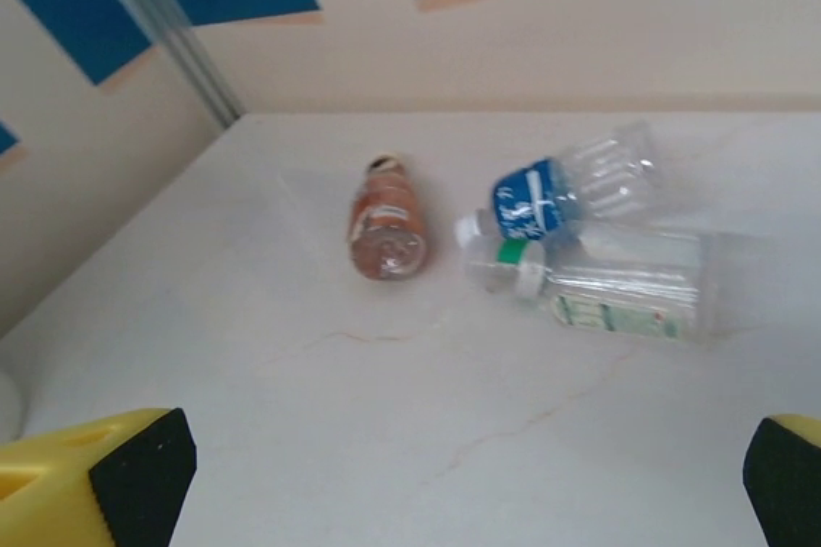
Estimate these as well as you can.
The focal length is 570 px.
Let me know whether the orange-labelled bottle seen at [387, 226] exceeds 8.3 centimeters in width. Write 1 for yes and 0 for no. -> 0
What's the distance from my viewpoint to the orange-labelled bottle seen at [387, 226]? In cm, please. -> Approximately 41.7 centimeters.
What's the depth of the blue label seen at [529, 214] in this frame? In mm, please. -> The blue label seen at [529, 214] sits about 394 millimeters away.
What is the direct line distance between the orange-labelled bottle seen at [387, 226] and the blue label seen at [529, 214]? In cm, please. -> ~10.4 centimeters
